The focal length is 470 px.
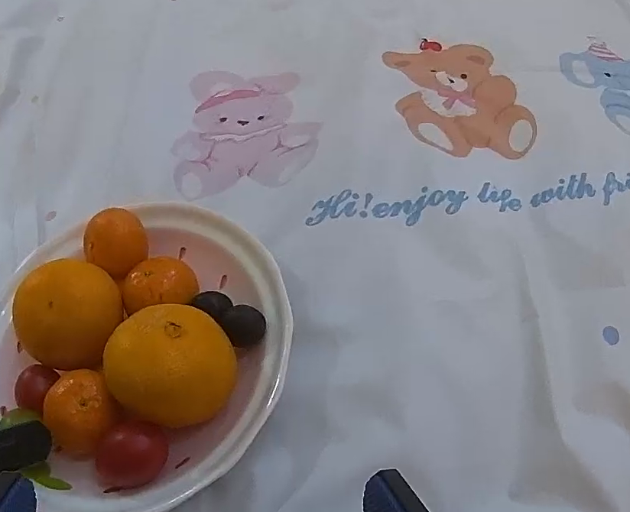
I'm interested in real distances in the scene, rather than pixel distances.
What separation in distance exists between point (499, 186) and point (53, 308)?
0.26 meters

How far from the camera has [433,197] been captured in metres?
0.28

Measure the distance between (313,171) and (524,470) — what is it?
210mm

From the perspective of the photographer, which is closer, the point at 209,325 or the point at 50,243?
the point at 209,325

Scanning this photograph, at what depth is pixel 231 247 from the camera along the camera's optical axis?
10.47 inches

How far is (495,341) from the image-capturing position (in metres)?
0.22

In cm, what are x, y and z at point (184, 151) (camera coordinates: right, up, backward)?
(-9.3, 8.0, -33.7)

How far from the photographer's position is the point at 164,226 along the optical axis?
0.927ft

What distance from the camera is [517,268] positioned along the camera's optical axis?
0.788 ft

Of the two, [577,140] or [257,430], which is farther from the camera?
[577,140]

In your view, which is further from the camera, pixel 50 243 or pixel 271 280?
pixel 50 243

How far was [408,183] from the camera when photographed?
284mm

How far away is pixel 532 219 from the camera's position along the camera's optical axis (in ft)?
0.84

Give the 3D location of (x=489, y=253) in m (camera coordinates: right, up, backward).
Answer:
(0.096, 0.005, -0.248)

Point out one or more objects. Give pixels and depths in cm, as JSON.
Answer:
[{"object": "white tablecloth", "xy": [448, 339], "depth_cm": 22.2}, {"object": "plate", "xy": [264, 293], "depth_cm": 24.5}]

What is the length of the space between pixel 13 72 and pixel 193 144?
269 mm

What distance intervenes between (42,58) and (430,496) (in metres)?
0.56

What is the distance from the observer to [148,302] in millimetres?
235
